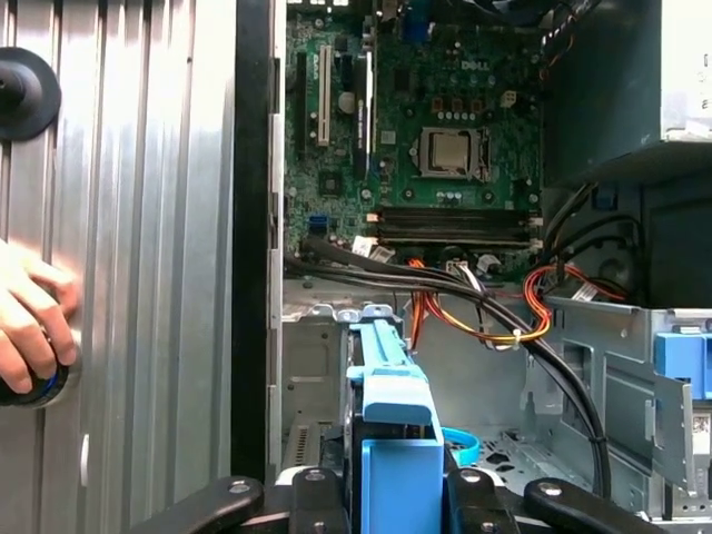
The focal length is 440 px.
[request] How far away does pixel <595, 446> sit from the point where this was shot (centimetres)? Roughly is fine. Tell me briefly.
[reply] Maybe 29 cm.
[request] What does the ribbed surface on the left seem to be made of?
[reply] Metal
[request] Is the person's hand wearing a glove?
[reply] No, the hand is bare.
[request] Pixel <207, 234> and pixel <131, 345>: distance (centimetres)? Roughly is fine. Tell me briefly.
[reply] approx 12 cm
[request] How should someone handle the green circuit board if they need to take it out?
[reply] Hold it gently by the edges
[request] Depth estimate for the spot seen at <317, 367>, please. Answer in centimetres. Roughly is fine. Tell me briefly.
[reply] Close to 41 cm.
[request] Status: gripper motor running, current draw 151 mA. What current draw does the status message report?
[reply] 151 mA
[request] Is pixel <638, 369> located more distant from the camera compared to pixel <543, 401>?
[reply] No
